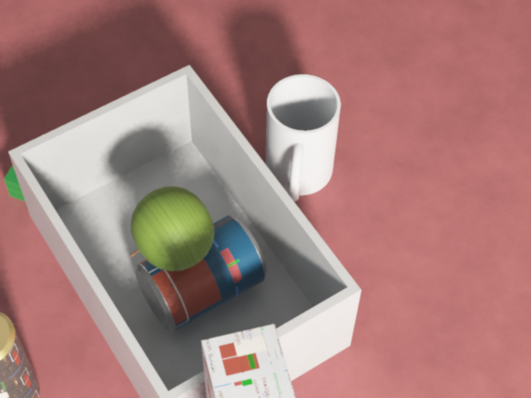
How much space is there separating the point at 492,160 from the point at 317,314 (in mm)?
341

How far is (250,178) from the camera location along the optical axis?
1.039m

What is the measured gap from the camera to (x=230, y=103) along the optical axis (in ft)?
3.913

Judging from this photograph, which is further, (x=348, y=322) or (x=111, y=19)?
(x=111, y=19)

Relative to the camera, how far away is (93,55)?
122.6 centimetres

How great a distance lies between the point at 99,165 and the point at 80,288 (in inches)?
5.67

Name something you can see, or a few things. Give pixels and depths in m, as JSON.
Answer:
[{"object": "can", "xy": [205, 279], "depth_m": 0.996}]

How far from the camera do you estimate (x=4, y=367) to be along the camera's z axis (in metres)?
0.900

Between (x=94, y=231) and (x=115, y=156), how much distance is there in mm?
81

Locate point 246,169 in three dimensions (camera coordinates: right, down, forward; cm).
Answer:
(-1.8, -2.9, 103.5)

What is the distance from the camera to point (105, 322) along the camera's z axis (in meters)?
0.966

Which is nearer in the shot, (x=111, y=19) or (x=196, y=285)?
(x=196, y=285)

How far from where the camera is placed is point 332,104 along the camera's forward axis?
1.077 m

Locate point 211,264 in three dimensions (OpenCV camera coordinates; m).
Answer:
(-0.051, 0.062, 0.999)

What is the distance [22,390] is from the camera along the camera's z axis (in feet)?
3.131

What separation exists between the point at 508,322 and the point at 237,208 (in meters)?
0.300

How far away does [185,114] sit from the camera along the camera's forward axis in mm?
1114

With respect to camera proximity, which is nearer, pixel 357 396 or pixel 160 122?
pixel 357 396
